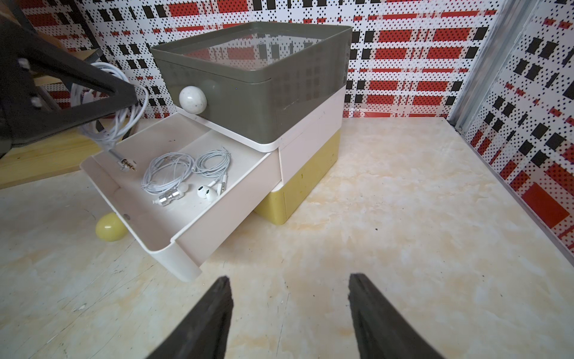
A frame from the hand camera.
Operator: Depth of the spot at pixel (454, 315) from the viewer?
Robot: 22.4 cm
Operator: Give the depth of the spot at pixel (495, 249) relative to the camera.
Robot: 27.3 cm
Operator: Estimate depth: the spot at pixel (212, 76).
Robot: 20.6 cm
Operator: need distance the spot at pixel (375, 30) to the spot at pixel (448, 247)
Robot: 43.3 cm
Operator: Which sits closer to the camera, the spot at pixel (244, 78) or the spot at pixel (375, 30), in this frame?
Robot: The spot at pixel (244, 78)
